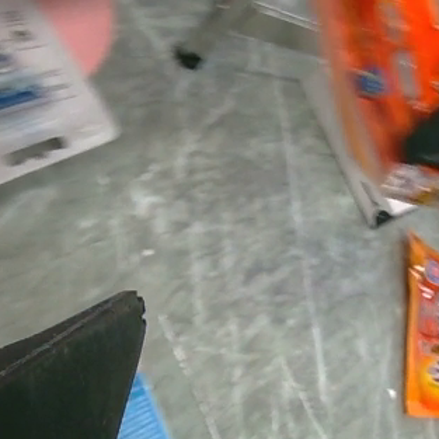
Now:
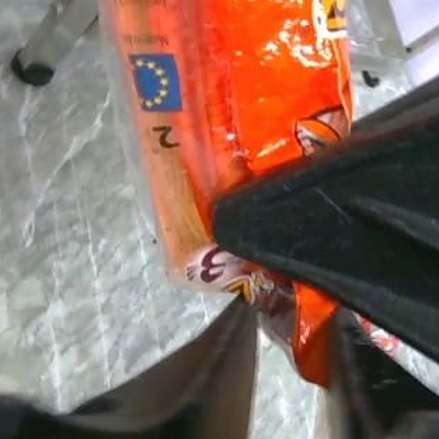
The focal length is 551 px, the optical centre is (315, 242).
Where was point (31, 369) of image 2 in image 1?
[179, 265]
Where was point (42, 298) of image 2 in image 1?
[188, 216]
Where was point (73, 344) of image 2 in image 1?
[207, 255]
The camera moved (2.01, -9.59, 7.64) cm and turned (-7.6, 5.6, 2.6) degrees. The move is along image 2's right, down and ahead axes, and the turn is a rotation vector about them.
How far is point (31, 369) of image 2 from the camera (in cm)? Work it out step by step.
Same point in image 1: (179, 265)
Lens distortion: small
Corrected for the turn = (179, 265) rotated by (7.6, -5.6, -2.6) degrees = (119, 199)
Parallax in y = 199 - 369 = -170 px
Pixels from centre = 199 - 242 = -43 px
Depth = (focal length · move down - pixels from centre · move ahead) / parallax = (551 · (-9.59) - (-43) · 7.64) / (-170) = (-5284.09 - (-328.52)) / (-170) = -4955.57 / (-170) = 29.2 cm
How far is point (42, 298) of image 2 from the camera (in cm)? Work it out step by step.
Same point in image 1: (188, 216)
Lens distortion: small
Corrected for the turn = (188, 216) rotated by (7.6, -5.6, -2.6) degrees = (125, 147)
Parallax in y = 147 - 298 = -151 px
Pixels from centre = 147 - 242 = -95 px
Depth = (focal length · move down - pixels from centre · move ahead) / parallax = (551 · (-9.59) - (-95) · 7.64) / (-151) = (-5284.09 - (-725.8)) / (-151) = -4558.29 / (-151) = 30.2 cm
